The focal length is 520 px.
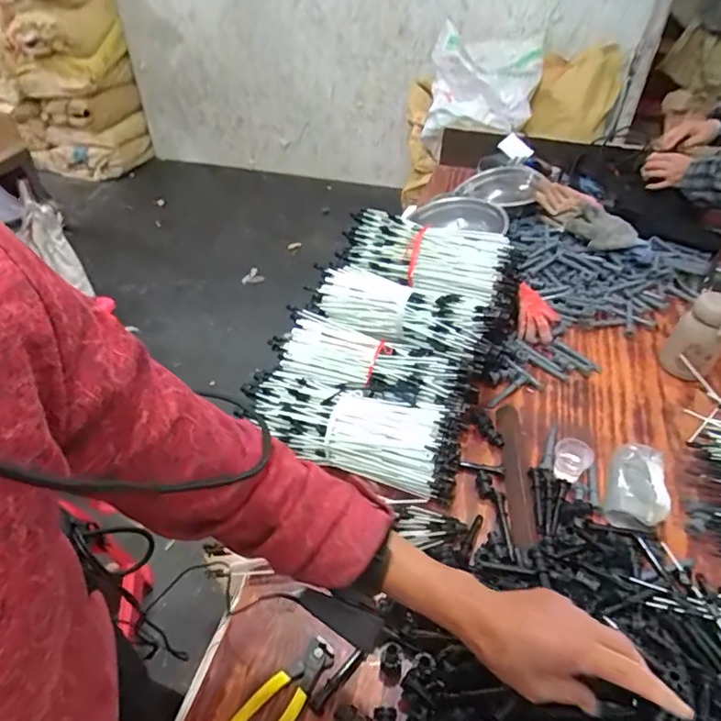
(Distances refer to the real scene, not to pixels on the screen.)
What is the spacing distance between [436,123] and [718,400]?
207.9 centimetres

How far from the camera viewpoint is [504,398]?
0.881 metres

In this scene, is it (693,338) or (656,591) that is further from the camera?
(693,338)

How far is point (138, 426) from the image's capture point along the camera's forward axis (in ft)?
0.968

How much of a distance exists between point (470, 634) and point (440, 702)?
0.175m

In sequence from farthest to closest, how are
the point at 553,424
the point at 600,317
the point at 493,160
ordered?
the point at 493,160 → the point at 600,317 → the point at 553,424

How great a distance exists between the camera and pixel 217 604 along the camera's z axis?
1.460 metres

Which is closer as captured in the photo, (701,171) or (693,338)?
(693,338)

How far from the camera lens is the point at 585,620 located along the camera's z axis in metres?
0.422

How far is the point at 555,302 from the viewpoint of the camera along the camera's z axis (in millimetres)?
1072

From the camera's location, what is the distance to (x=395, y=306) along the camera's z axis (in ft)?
2.676

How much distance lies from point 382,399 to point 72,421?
54.8 centimetres

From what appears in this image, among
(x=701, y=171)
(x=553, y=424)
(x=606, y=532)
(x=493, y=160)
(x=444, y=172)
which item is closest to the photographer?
(x=606, y=532)

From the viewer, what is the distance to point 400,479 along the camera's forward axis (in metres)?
0.713

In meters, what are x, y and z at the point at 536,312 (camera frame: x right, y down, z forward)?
(0.341, -0.093, 1.016)

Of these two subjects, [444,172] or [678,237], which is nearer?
[678,237]

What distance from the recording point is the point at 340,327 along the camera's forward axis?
0.858 metres

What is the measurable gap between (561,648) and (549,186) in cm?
108.0

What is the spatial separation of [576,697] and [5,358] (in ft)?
1.513

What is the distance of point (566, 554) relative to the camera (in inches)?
25.64

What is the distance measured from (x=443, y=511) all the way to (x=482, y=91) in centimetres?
247.3

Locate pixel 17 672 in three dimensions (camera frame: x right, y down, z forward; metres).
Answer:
(-0.139, 0.127, 0.213)

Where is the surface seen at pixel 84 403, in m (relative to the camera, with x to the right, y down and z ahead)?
(-0.130, 0.020, 0.247)
